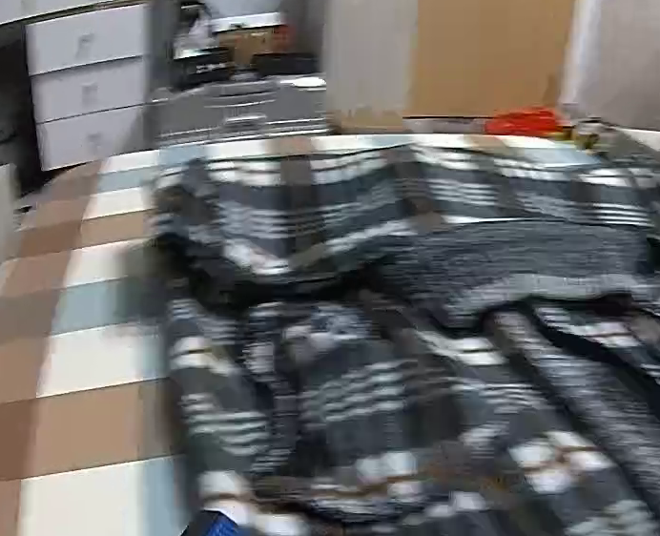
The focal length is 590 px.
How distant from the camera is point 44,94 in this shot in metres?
1.562

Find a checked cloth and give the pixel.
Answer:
(68,401)

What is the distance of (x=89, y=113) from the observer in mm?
1640

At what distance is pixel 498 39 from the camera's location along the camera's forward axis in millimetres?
2290

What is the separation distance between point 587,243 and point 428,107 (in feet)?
6.747

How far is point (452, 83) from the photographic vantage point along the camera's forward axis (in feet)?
7.736

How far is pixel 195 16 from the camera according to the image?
1.749 meters

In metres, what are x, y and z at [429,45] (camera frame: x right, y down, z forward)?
(0.370, -0.921, 2.254)

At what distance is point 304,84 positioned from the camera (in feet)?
5.056

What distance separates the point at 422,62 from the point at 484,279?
81.53 inches

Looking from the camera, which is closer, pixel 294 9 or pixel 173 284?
pixel 173 284

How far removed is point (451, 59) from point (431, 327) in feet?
7.054

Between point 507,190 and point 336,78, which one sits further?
point 336,78

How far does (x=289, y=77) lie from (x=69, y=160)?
2.398ft

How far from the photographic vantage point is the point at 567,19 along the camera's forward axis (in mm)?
2288

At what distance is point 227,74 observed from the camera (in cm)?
150.1

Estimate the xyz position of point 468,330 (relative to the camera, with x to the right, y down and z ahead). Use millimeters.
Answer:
(98, 44, 406)

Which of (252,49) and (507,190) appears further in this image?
(252,49)
